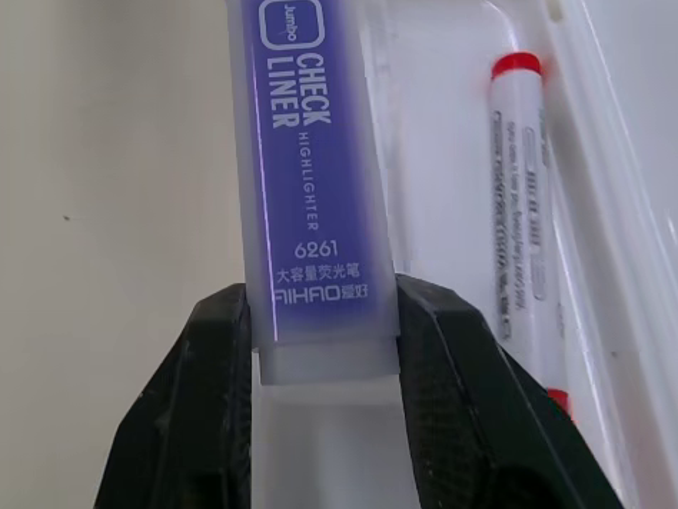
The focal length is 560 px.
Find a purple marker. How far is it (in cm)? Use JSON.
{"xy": [319, 272], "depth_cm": 9.2}
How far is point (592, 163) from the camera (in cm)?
16.8
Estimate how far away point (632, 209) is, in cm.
15.7
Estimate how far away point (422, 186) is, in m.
0.175
